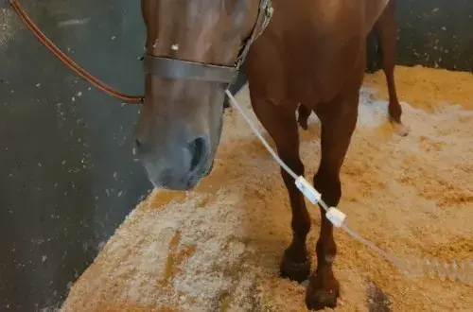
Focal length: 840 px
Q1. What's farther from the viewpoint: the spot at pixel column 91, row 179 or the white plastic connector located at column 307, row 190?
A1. The spot at pixel column 91, row 179

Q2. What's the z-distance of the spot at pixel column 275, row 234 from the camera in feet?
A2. 12.2 ft

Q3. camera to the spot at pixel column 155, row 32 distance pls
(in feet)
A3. 7.8 ft

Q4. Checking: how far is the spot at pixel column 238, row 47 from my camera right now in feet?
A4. 8.1 ft

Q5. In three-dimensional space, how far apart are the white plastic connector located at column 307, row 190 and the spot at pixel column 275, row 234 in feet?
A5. 3.6 ft

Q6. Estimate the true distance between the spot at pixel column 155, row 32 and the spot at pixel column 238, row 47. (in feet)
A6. 0.8 ft

